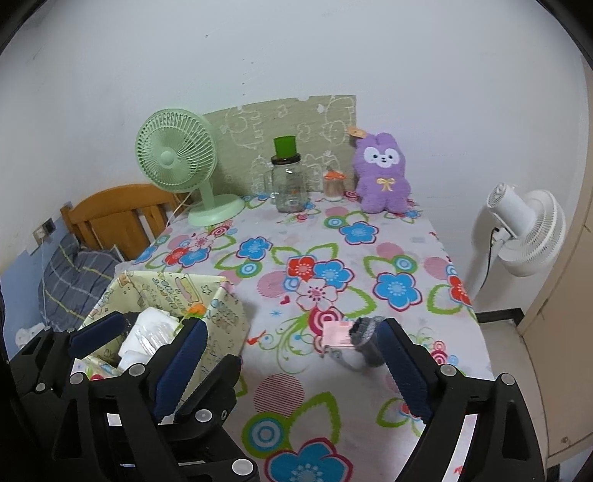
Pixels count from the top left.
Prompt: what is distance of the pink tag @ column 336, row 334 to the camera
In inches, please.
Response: 11.0

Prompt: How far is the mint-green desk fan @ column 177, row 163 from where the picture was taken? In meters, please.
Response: 0.458

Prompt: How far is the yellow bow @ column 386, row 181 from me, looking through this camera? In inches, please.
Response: 20.4

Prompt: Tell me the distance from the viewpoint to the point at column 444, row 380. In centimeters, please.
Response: 6.0

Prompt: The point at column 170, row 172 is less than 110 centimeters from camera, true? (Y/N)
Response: Y

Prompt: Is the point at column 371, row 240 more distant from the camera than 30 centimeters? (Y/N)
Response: Y

